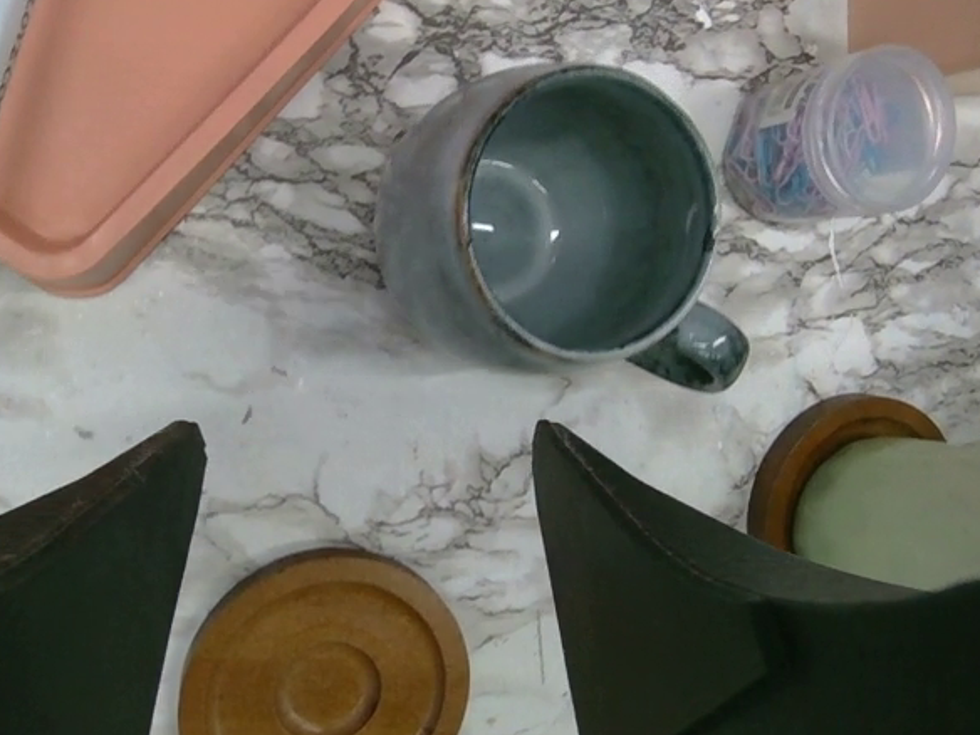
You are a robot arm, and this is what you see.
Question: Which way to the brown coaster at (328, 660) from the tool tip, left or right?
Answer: left

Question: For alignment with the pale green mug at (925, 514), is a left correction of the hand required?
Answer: no

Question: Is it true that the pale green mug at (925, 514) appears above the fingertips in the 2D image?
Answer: no

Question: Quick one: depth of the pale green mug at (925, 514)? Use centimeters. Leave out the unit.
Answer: 26.0

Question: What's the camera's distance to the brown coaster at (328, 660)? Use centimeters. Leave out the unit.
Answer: 27.3

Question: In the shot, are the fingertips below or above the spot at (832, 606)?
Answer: above

